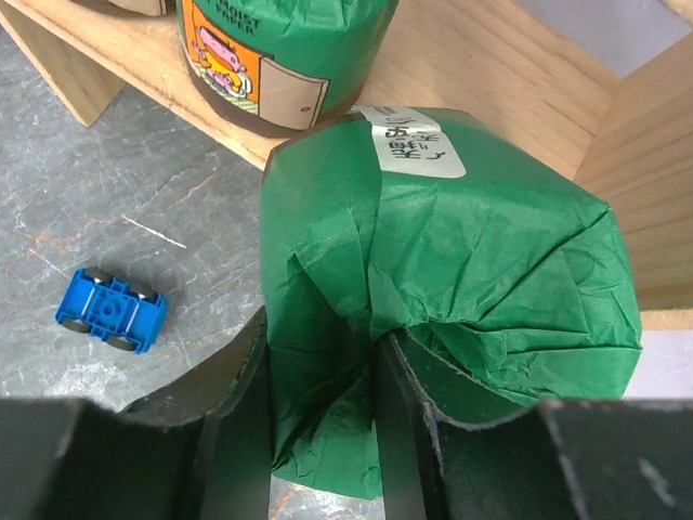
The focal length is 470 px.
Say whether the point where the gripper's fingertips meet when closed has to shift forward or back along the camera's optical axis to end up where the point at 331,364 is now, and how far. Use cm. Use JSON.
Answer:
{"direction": "back", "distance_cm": 3.3}

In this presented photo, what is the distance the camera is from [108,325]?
410mm

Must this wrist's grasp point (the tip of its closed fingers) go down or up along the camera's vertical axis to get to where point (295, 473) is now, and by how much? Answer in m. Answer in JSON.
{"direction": "down", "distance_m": 0.040}

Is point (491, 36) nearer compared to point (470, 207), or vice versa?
point (470, 207)

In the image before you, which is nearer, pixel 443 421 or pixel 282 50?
pixel 443 421

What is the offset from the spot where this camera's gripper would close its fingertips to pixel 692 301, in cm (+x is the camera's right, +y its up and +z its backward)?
(12.9, 0.3, -1.9)

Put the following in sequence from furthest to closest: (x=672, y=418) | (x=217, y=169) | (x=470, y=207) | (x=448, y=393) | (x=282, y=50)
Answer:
(x=217, y=169)
(x=282, y=50)
(x=470, y=207)
(x=448, y=393)
(x=672, y=418)

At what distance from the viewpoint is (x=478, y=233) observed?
112 mm

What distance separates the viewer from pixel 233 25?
0.573 ft

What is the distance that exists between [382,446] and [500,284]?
4.8 centimetres

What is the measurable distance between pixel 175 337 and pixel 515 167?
39.5cm

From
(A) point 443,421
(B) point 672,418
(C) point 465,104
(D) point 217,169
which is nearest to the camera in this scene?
(B) point 672,418

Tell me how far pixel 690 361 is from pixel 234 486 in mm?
430

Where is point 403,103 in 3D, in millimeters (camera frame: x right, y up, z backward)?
(36, 99, -296)

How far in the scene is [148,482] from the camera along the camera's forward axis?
0.146ft

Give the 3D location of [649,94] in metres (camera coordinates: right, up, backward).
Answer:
(0.183, 0.100, -0.287)

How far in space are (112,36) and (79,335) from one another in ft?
0.931

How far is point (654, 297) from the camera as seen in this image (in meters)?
0.186

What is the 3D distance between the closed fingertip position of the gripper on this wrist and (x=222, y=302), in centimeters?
33.3

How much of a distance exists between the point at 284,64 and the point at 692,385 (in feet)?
1.329

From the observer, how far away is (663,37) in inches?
14.43

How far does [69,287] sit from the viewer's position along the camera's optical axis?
41.8 centimetres

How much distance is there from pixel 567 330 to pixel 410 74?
22.6cm

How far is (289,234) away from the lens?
11.1 centimetres

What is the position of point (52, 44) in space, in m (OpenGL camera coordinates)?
(-0.226, 0.165, -0.348)

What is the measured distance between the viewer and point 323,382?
0.117m

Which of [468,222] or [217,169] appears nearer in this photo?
[468,222]
